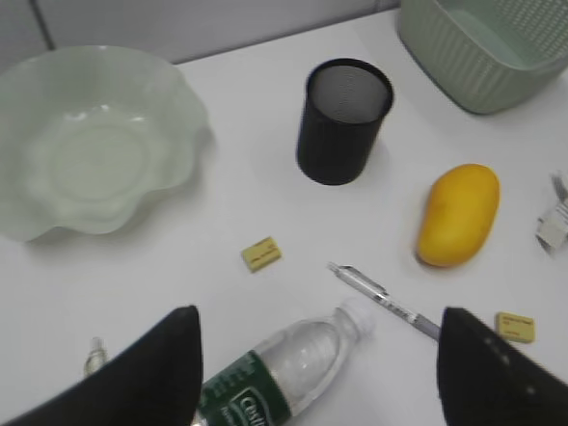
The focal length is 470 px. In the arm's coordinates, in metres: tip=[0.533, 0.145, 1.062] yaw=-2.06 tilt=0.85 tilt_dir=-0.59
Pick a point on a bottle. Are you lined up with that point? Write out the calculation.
Bottle: pixel (281, 386)
Where the gripper would land if lowered vertically: (274, 418)
Offset right in the picture ≈ 0.003 m
Offset up in the picture ≈ 0.021 m
Picture right, in the arm's axes = (cos(yaw), sin(yaw)) = (cos(-2.06), sin(-2.06)) = (-0.470, -0.883)
Picture up, in the arm's axes = (-sin(yaw), cos(yaw)) = (0.883, -0.470)
Move = offset right × picture right + offset up × picture up = 0.003 × (-0.470, -0.883) + 0.021 × (0.883, -0.470) = (0.017, -0.013) m
Goal = tip + move = (0.533, 0.145) + (0.017, -0.013) = (0.550, 0.132) m
Distance to move = √(0.017² + (-0.013)²) = 0.021 m
Lined up (within 0.02 m)? 0.021 ≥ 0.02, so no
